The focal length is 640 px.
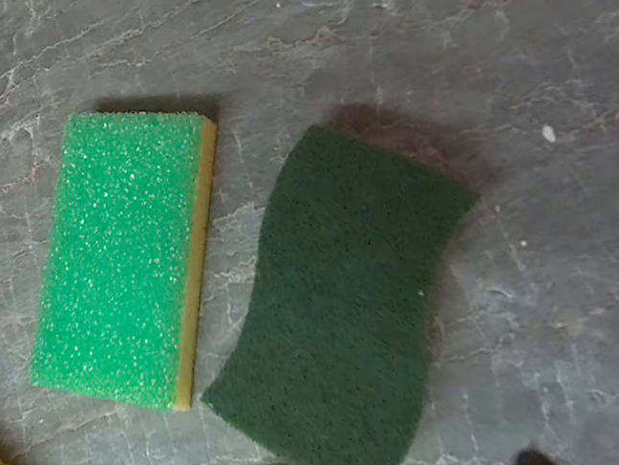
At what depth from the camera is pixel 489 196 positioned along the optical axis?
264mm

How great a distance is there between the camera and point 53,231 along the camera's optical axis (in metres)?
0.28

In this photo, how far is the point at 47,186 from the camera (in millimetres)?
301

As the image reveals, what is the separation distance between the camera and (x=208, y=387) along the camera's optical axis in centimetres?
25.4

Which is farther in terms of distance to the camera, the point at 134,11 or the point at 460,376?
the point at 134,11

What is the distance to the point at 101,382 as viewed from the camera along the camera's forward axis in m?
0.26

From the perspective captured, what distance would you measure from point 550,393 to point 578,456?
19mm

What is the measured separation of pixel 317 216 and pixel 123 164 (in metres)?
0.09

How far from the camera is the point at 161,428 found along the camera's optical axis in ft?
0.91

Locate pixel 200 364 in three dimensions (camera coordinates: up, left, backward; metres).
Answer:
(-0.050, 0.048, -0.277)

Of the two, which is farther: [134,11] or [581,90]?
[134,11]

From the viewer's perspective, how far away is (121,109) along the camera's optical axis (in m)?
0.30

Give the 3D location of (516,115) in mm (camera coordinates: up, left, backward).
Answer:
(44, -76, -266)

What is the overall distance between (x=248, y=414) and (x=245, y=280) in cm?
5.3

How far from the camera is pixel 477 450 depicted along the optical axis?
0.839ft

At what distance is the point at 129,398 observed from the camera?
0.26 metres

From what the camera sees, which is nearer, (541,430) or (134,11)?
(541,430)

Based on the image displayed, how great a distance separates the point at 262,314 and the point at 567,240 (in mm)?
113

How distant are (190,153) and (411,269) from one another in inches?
3.83

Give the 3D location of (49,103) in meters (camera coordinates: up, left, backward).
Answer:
(0.061, 0.134, -0.307)
